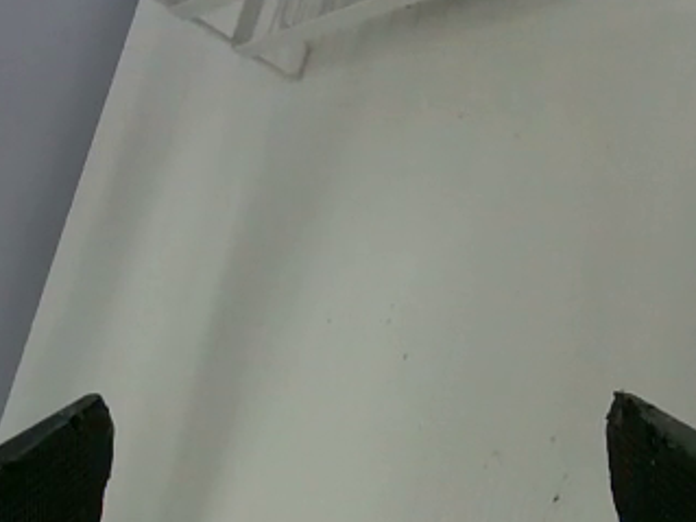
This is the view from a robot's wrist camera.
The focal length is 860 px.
am i right that the surface at (x=500, y=66) is further from camera than the surface at (x=149, y=40) -> no
Could you tell me how far apart the surface at (x=256, y=18) and the surface at (x=651, y=127) really are? -> about 14.5 inches
Given 20 inches, is the surface at (x=256, y=18) nearer the camera than that? -> no
Work out how far the surface at (x=557, y=494) is from the surface at (x=149, y=40). -> about 26.9 inches
how far away is the surface at (x=557, y=494) from the camera in this shot -> about 13.7 inches
From this vantage point, how far off is the surface at (x=651, y=127)? -> about 14.8 inches
I need to know if the surface at (x=531, y=116) is closer than 8.1 inches to the camera. -> no
